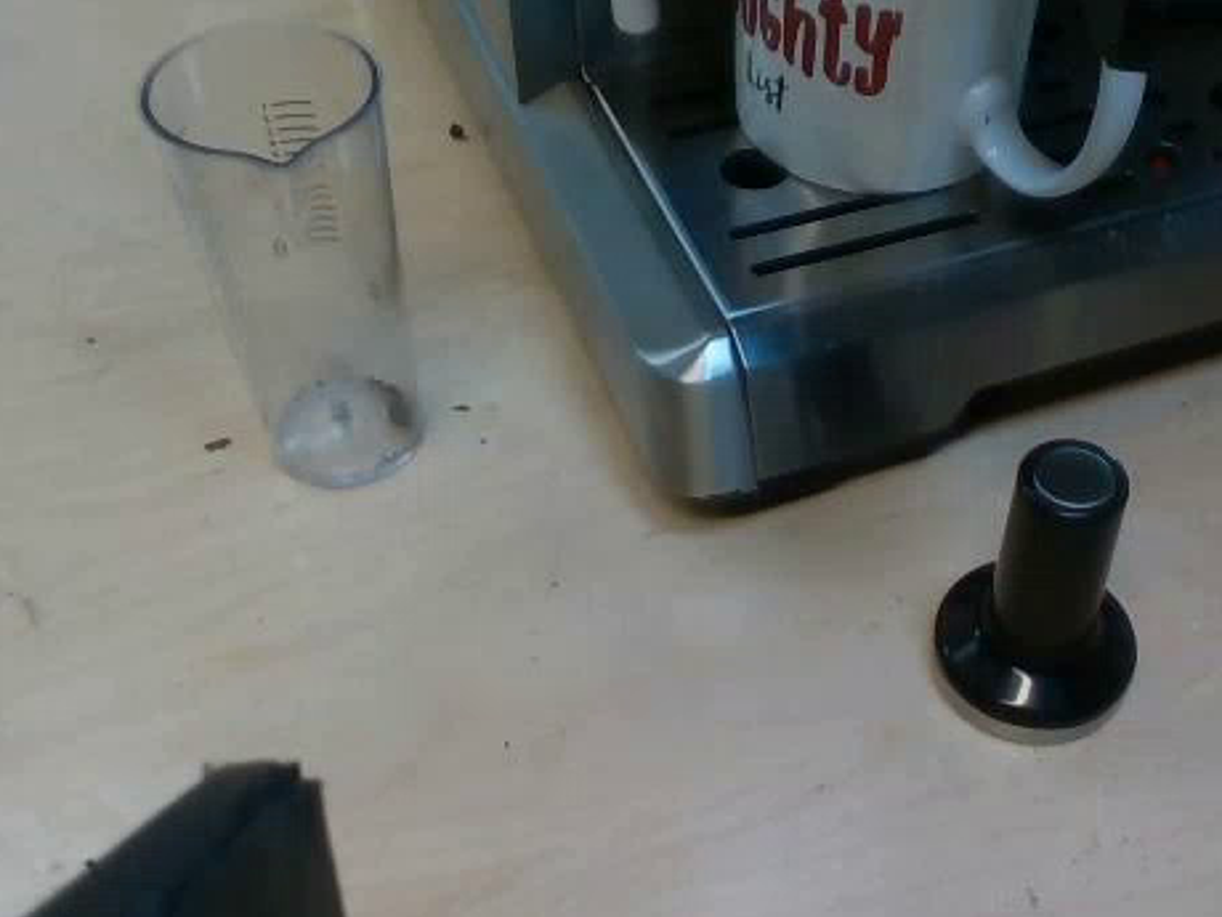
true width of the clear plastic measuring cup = 1.8 inches
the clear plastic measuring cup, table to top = 4.4 inches
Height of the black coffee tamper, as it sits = 2.7 inches
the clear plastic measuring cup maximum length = 4.6 inches
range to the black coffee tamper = 15.0 inches
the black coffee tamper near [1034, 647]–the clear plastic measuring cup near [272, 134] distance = 8.7 inches
